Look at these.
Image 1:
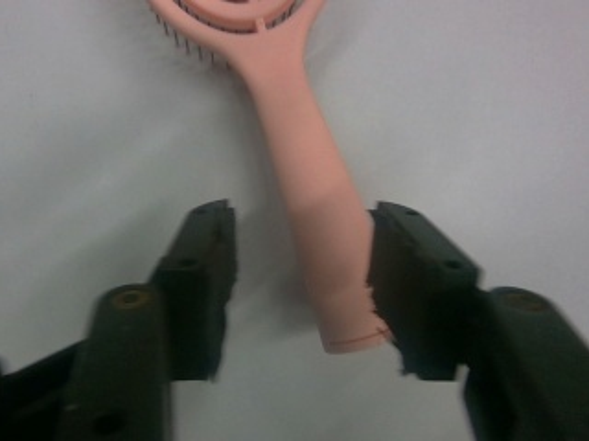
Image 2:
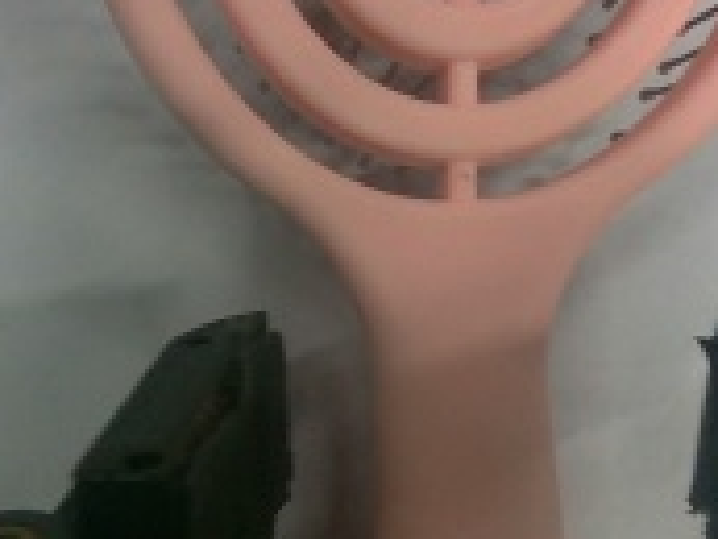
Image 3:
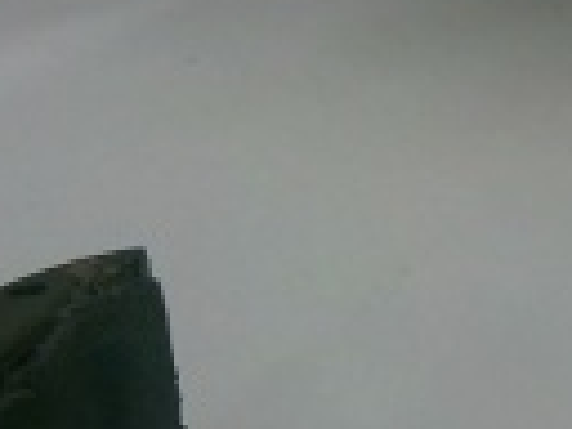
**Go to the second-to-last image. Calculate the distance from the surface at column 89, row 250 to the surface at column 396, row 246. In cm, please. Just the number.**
4.9

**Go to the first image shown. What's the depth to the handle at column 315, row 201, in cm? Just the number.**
12.6

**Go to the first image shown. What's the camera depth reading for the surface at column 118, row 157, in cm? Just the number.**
15.0

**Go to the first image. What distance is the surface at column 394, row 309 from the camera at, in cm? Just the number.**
9.0

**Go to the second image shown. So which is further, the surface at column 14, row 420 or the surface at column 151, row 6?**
surface at column 14, row 420

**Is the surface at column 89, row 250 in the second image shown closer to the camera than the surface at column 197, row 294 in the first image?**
No

